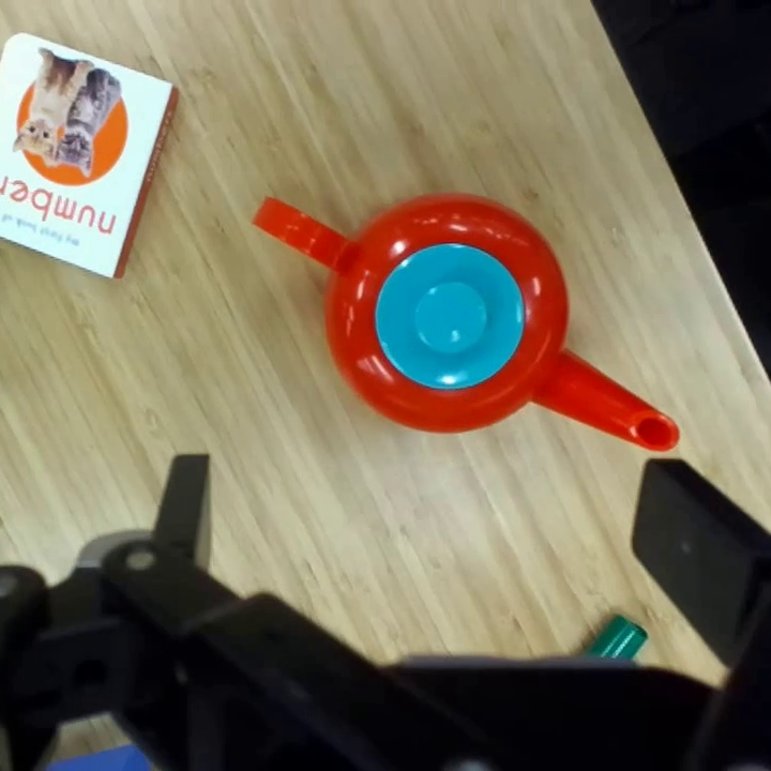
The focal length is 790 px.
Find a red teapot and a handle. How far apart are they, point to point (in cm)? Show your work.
Red teapot: at (446, 301), depth ~ 30.3 cm
Handle: at (278, 217), depth ~ 32.0 cm
Gap across the image ~ 7.4 cm
Depth gap = 32.0 - 30.3 = 1.7 cm
Total distance = sqrt(gap across the image**2 + depth gap**2) = sqrt(7.4**2 + 1.7**2) = 7.6 cm
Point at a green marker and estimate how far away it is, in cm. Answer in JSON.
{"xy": [621, 638], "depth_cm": 38.4}
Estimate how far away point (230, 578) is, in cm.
43.0
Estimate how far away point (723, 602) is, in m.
0.131
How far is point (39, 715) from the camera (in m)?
0.112
